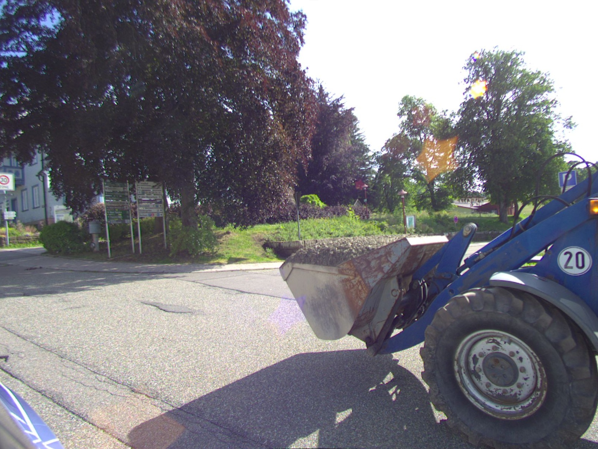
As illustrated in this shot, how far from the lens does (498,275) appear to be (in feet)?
10.7

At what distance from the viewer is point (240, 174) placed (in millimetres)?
14188

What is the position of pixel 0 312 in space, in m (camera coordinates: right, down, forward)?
(-5.05, 1.45, 6.57)

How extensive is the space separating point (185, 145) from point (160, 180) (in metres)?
2.12

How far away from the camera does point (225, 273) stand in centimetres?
1140

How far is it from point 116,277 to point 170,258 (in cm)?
315

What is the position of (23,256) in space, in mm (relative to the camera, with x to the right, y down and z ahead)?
(-11181, 1247, 15717)

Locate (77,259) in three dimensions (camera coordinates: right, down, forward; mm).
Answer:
(-7975, 1222, 13861)

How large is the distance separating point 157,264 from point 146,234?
6.79 m

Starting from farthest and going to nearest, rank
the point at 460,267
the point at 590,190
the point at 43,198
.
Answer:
the point at 43,198 → the point at 460,267 → the point at 590,190

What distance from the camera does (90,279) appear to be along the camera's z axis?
10.1 meters

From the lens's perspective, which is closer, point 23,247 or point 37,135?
point 37,135

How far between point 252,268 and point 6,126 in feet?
32.9

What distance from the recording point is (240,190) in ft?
48.7

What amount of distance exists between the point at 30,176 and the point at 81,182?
1497 cm

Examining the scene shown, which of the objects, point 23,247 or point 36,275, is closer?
point 36,275

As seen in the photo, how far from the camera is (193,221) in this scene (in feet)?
54.9

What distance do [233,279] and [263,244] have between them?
270 inches

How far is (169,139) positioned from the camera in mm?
11827

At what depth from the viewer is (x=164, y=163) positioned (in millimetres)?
11562

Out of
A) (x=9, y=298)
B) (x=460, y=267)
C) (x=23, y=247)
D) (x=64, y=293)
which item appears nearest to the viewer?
(x=460, y=267)

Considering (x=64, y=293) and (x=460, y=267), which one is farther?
(x=64, y=293)

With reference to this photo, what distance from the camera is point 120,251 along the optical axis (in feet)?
49.3
